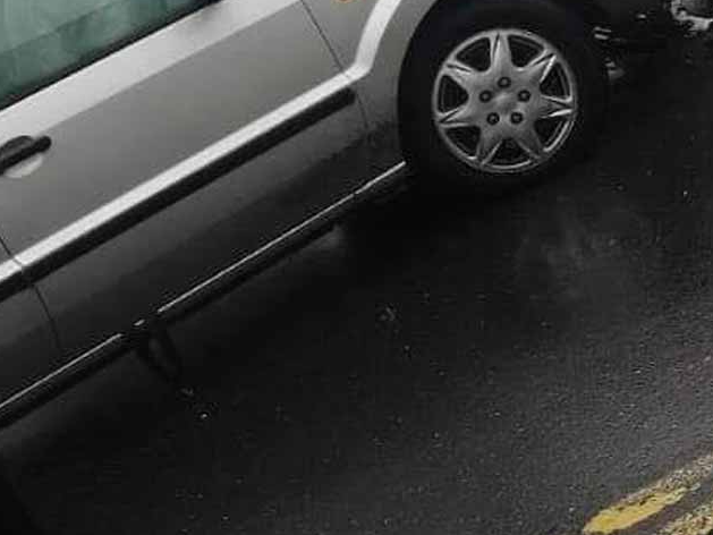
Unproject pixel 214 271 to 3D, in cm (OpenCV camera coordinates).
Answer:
(-47, 1, 573)

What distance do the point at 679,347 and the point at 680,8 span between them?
312 cm

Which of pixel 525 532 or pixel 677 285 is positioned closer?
pixel 525 532

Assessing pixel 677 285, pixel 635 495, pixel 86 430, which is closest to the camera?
pixel 635 495

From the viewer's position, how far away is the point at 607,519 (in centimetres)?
428

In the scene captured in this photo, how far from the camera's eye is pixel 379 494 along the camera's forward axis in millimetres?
4919

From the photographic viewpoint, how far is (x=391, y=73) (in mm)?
5850

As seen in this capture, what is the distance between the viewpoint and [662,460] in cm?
440

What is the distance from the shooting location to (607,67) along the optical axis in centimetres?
665

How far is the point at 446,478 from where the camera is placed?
190 inches

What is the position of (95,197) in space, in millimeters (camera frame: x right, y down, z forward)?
(-829, -226, 5462)

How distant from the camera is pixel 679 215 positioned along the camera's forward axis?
18.5 ft

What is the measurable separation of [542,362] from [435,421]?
373mm

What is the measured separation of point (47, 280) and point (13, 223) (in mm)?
209

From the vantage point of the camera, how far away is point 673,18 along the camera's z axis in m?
7.41

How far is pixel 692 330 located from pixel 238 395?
172cm

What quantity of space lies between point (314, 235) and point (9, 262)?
1.11 m

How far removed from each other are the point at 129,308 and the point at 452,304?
3.56ft

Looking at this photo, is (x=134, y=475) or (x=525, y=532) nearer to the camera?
(x=525, y=532)

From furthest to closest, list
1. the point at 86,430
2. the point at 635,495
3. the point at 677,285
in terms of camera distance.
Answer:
the point at 86,430 → the point at 677,285 → the point at 635,495

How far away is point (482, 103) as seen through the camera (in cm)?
600

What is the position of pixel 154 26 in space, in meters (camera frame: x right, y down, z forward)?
(-0.67, -0.80, 5.61)

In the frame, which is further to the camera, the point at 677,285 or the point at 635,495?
the point at 677,285
